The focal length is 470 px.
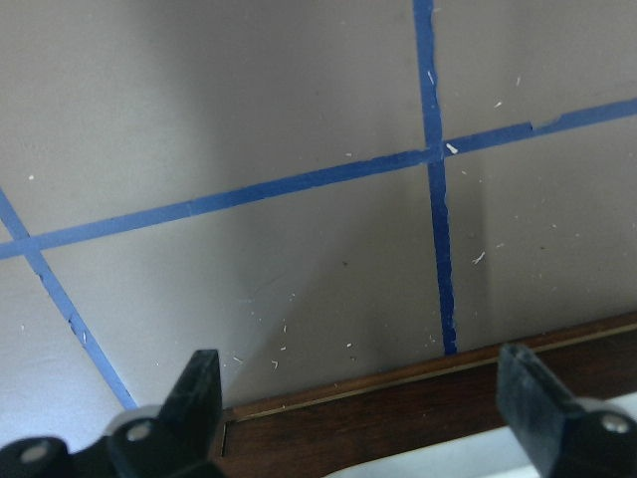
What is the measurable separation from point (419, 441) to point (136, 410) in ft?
0.664

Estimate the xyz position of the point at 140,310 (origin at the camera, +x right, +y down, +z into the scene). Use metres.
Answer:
(-0.119, 0.046, 0.297)

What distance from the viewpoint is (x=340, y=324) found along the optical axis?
12.45 inches

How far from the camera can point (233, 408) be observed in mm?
343

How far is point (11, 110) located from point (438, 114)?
0.713 feet

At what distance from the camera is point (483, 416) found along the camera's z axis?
290 mm

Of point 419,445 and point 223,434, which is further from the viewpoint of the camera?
point 223,434

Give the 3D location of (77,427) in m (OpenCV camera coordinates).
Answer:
(-0.187, 0.142, 0.347)

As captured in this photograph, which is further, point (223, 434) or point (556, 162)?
point (223, 434)

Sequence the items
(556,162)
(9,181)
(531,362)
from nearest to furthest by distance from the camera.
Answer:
(531,362), (9,181), (556,162)

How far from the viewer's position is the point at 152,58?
22.4cm

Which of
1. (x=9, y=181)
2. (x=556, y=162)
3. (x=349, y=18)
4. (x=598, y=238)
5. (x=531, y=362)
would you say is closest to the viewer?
(x=531, y=362)

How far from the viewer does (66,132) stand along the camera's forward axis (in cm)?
23.8

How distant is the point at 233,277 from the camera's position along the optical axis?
0.290 metres

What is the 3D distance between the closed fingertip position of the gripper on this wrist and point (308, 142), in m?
0.130

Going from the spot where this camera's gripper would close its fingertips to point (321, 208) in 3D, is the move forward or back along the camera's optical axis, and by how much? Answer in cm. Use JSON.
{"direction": "forward", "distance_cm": 11.3}

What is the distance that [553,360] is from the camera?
12.32 inches

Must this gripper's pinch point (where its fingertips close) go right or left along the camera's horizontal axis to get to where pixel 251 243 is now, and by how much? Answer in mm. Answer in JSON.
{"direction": "left", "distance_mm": 57}

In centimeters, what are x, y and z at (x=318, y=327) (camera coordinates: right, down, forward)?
(-0.5, 6.1, 31.6)

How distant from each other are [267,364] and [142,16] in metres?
0.228

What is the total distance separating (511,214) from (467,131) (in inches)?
2.50

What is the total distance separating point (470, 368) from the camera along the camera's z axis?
32.3 cm

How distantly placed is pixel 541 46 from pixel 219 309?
23.9 centimetres

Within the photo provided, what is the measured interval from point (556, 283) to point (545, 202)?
0.065 metres

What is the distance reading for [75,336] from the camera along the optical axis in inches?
11.96

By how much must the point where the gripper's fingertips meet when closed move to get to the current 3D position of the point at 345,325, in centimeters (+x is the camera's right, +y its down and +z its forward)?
(0.2, 2.1, 15.8)

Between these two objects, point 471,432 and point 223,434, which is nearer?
point 471,432
